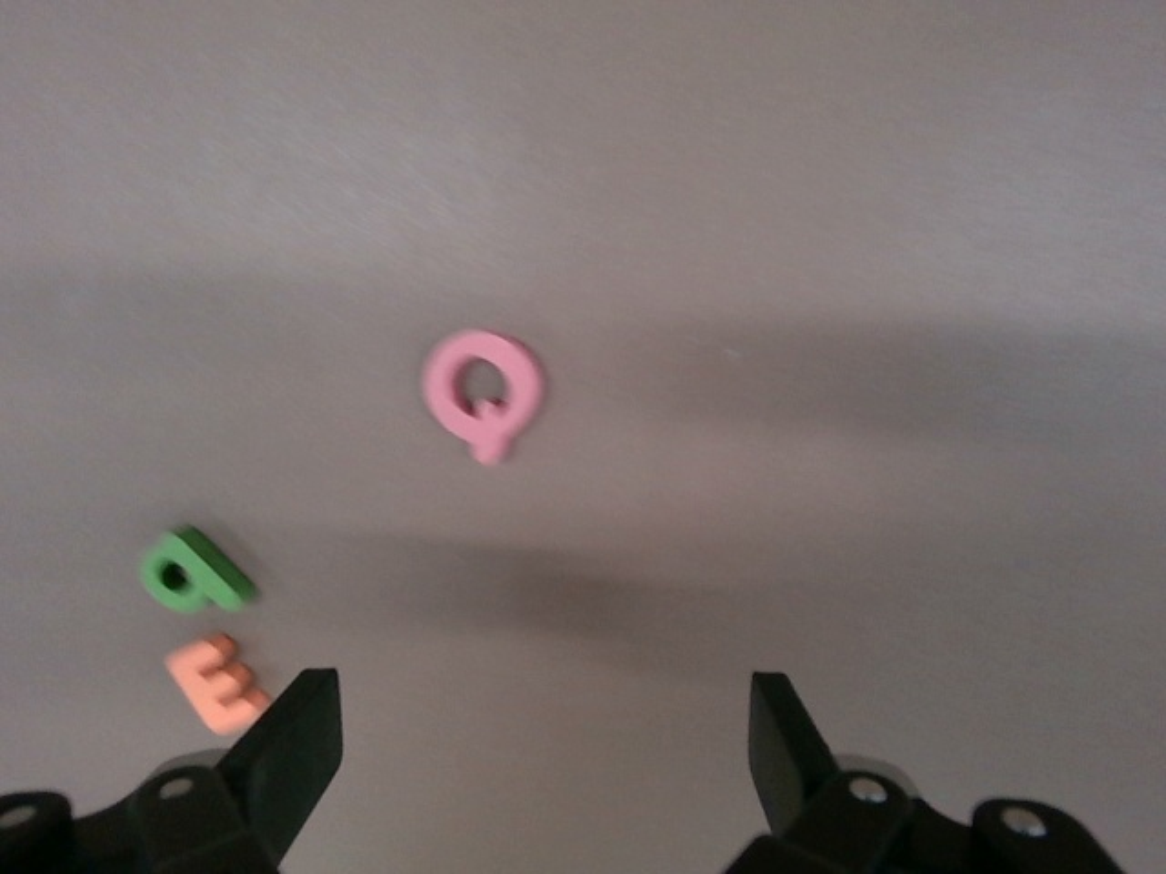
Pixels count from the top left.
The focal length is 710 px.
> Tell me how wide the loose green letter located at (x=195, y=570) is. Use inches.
1.2 in
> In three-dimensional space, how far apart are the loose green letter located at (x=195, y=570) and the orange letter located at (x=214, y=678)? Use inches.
1.6 in
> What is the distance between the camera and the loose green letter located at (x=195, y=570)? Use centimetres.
23.0 cm
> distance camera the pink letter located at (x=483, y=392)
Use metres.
0.216 m
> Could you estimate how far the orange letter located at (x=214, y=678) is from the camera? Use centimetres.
24.1 cm
